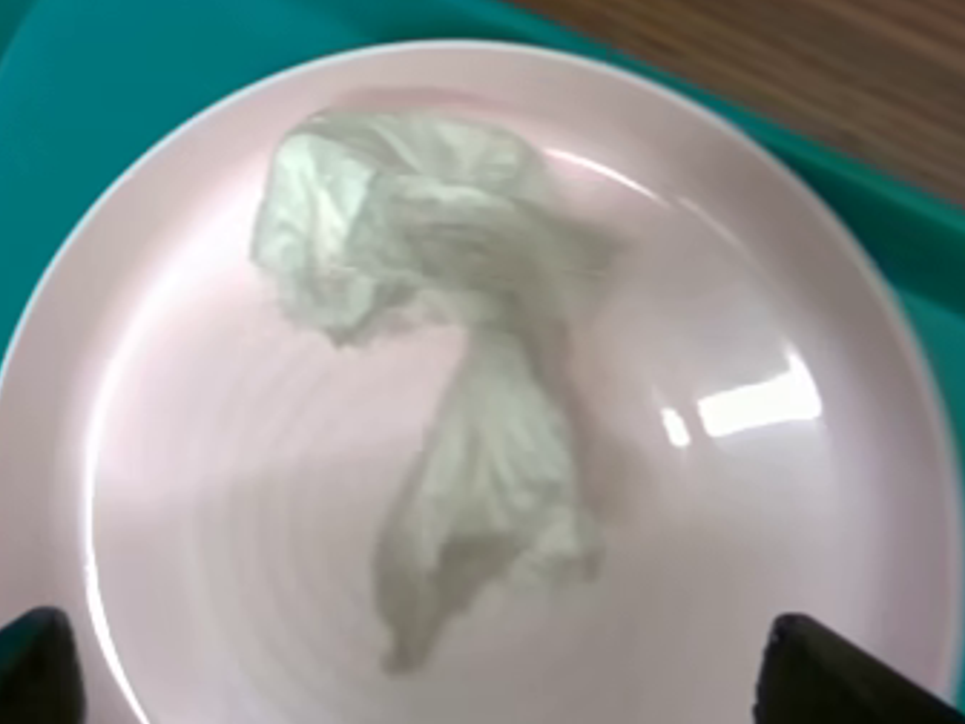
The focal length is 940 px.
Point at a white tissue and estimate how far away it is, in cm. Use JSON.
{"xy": [412, 228], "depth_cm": 18.4}
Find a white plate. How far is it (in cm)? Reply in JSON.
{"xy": [202, 441], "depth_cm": 19.9}
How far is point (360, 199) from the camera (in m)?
0.185
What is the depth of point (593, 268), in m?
0.179
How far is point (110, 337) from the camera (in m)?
0.198
